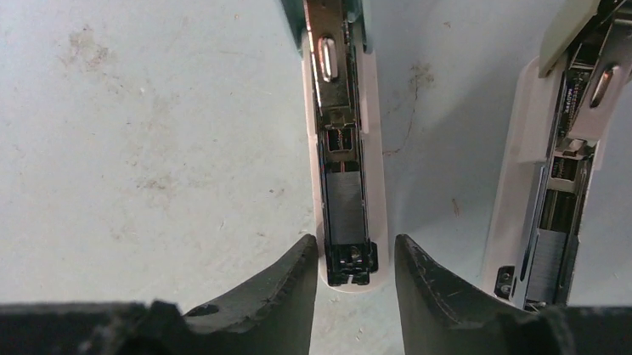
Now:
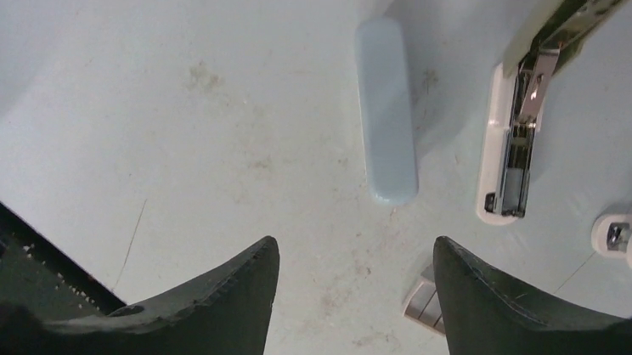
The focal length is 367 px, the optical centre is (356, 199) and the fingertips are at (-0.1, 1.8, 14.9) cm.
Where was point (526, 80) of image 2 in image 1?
[580, 82]
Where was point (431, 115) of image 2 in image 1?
[418, 131]
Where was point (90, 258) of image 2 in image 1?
out of view
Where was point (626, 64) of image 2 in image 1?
out of view
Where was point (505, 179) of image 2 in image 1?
[534, 249]
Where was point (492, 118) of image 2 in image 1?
[516, 145]
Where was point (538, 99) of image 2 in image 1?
[604, 113]
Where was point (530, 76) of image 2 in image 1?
[589, 74]
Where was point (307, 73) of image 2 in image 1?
[236, 54]
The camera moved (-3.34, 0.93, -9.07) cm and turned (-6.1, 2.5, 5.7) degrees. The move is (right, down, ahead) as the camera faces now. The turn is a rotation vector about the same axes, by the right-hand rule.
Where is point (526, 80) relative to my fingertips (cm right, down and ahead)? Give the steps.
Same point in image 1: (580, 82)
Lens distortion: small
Without the rotation = (580, 82) rotated by (6.1, -2.5, -5.7) degrees = (553, 19)
Disparity in y = 19 - 80 = -61 px
Pixels from centre = 19 - 199 = -180 px
Depth = (focal length · move down - pixels from centre · move ahead) / disparity = (367 · 0.93 - (-180) · (-9.07)) / (-61) = (341.31 - 1632.6) / (-61) = -1291.29 / (-61) = 21.2 cm
Right of the camera = (x - centre x) · depth / focal length = (526 - 356) · 21.2 / 367 = 9.8 cm
Down from the camera = (y - centre y) · depth / focal length = (80 - 199) · 21.2 / 367 = -6.9 cm
Offset = (right, down, depth) - fingertips = (9.8, -6.9, 21.2) - (-0.1, 1.8, 14.9) = (9.9, -8.7, 6.3) cm
Between the fingers? no
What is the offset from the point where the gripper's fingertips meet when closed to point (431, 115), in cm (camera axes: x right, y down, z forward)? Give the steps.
Same point in image 1: (418, 131)
Lens distortion: small
Without the rotation = (418, 131) rotated by (6.1, -2.5, -5.7) degrees = (394, 85)
Disparity in x = 394 - 431 = -37 px
Pixels from centre = 394 - 356 = 38 px
Depth = (focal length · move right - pixels from centre · move ahead) / disparity = (367 · (-3.34) - 38 · (-9.07)) / (-37) = (-1225.78 - (-344.66)) / (-37) = -881.12 / (-37) = 23.8 cm
Right of the camera = (x - centre x) · depth / focal length = (431 - 356) · 23.8 / 367 = 4.9 cm
Down from the camera = (y - centre y) · depth / focal length = (115 - 199) · 23.8 / 367 = -5.4 cm
Offset = (right, down, depth) - fingertips = (4.9, -5.4, 23.8) - (-0.1, 1.8, 14.9) = (5.0, -7.2, 8.9) cm
Between the fingers? no
